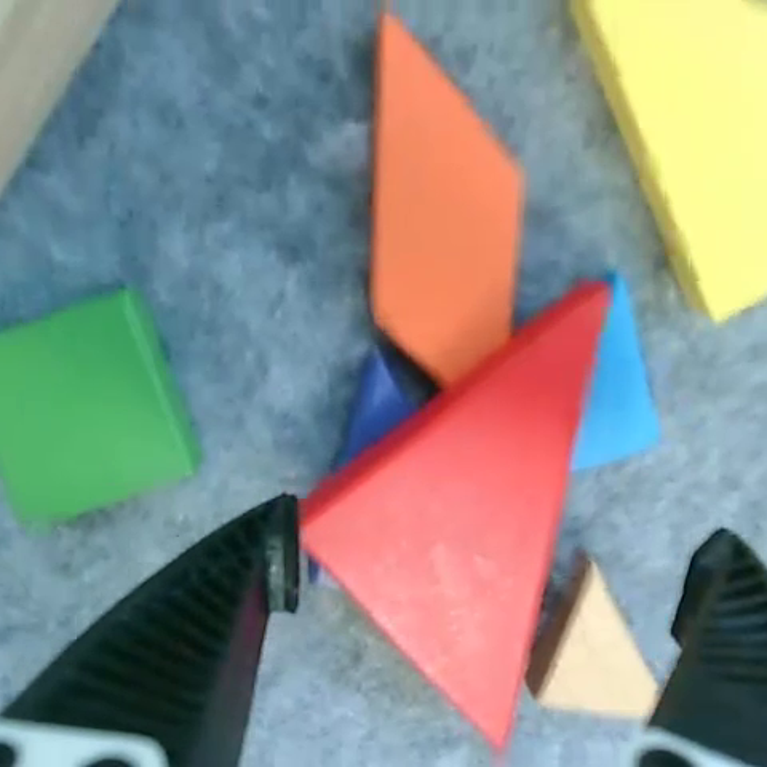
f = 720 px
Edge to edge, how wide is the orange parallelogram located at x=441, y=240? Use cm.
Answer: 2.5 centimeters.
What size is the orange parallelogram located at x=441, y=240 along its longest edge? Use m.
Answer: 0.052 meters.
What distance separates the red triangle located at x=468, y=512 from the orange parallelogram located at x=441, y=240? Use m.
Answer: 0.048 meters.
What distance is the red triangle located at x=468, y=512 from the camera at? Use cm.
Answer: 13.0 centimeters.
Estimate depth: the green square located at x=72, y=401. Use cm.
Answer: 12.8 centimeters.
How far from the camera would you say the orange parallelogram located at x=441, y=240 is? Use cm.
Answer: 12.3 centimeters.
